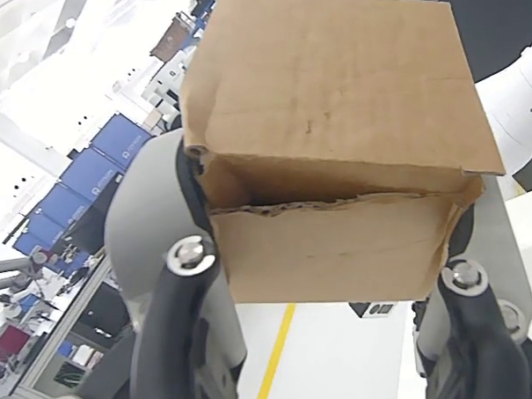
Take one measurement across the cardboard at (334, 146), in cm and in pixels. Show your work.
True span ≈ 7.4 cm
Opposite edges: (185, 146), (495, 146)
Span in the image = 495 - 185 = 310 px
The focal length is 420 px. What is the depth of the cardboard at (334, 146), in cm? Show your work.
Distance = focal length · true span / span in the image = 420 · 7.4 / 310 = 10.0 cm
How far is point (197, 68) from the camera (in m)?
0.12
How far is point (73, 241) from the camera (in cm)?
340.5
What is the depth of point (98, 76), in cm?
719.7
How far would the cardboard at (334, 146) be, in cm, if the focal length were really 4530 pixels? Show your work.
Distance = focal length · true span / span in the image = 4530 · 7.4 / 310 = 108.1 cm
